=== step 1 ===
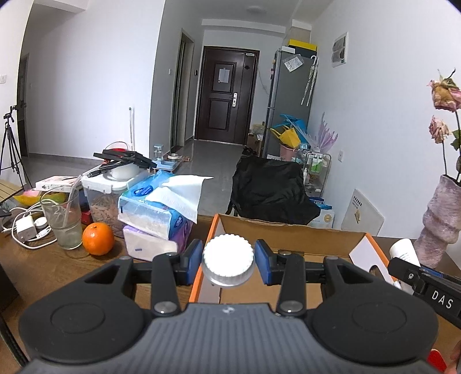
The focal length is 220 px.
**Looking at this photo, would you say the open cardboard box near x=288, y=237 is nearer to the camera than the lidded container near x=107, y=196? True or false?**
false

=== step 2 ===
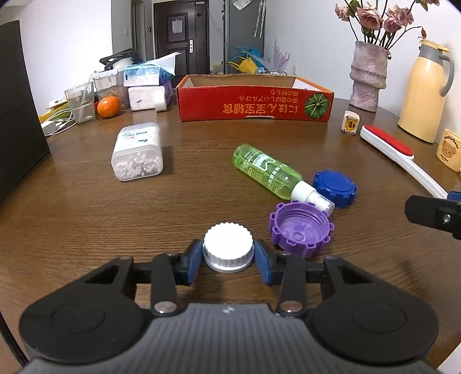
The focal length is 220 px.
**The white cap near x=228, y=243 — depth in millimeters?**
153 mm

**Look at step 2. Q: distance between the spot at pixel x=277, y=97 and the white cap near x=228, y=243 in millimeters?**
345 mm

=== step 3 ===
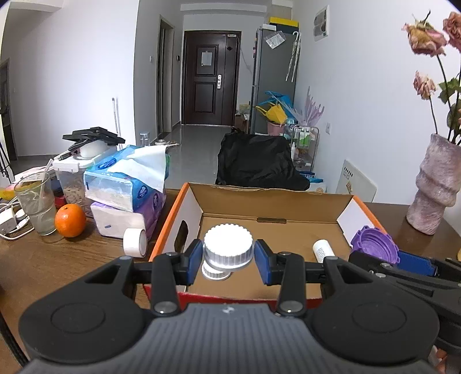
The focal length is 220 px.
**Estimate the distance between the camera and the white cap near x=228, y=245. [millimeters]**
150 mm

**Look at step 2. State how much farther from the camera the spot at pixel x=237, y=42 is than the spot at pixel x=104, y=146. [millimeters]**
2169 mm

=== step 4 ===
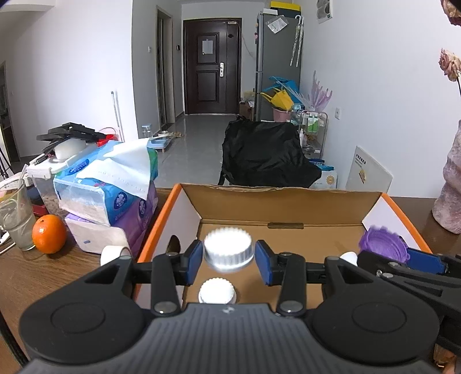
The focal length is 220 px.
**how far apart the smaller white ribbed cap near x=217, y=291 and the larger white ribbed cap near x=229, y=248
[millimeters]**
96 mm

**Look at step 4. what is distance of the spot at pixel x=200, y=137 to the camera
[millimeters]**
3076 mm

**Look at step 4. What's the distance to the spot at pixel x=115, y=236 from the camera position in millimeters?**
236 mm

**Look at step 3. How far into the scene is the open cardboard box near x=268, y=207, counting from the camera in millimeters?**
398 mm

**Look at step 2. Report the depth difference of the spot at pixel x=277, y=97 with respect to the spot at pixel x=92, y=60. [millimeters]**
-1548 mm

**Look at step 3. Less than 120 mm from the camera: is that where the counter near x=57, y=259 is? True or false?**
false

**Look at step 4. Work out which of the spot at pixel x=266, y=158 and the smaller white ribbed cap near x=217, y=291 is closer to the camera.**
the smaller white ribbed cap near x=217, y=291

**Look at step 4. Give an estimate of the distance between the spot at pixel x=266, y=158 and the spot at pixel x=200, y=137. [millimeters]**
1943 mm

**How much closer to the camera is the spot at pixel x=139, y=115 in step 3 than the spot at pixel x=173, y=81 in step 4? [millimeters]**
924 mm

